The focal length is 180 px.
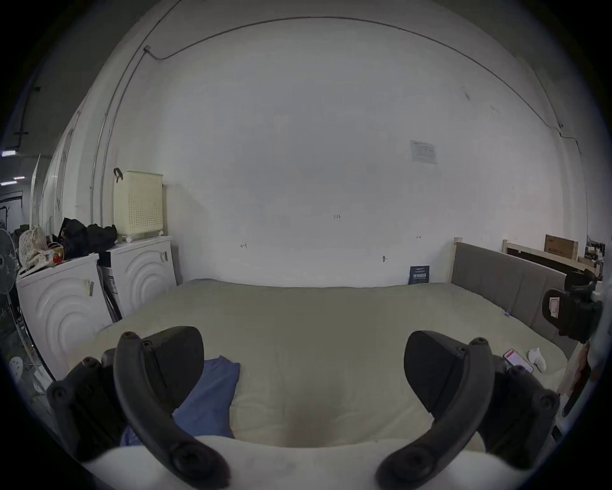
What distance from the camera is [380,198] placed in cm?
111.7

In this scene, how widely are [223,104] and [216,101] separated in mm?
89

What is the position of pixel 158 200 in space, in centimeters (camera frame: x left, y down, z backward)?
(115.4, -35.3, -107.6)

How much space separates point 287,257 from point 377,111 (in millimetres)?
1250

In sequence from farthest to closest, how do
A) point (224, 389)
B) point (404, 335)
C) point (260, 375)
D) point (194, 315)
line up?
point (194, 315) → point (404, 335) → point (260, 375) → point (224, 389)

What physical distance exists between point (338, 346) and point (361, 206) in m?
0.866

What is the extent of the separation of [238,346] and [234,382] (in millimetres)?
170

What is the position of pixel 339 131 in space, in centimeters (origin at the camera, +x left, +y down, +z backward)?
(-22.1, -77.2, -105.2)

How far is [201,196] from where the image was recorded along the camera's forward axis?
117.3 centimetres

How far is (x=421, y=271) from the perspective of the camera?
1172 mm

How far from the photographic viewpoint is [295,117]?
1.046 metres

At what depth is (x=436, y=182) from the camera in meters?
1.068

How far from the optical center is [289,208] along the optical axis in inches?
45.54

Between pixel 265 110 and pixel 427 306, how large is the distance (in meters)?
1.625

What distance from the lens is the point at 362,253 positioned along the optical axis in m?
1.181

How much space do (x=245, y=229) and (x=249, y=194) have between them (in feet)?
0.807

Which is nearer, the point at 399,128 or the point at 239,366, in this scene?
the point at 239,366

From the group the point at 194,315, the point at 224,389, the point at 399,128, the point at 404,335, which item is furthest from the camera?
the point at 399,128

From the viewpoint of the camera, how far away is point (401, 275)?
1191 mm

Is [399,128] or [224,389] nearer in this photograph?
[224,389]

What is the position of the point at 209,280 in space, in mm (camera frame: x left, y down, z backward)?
(718, 259, -1208)

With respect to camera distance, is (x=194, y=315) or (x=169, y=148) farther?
(x=169, y=148)

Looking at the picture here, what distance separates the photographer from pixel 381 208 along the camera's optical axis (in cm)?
112.7
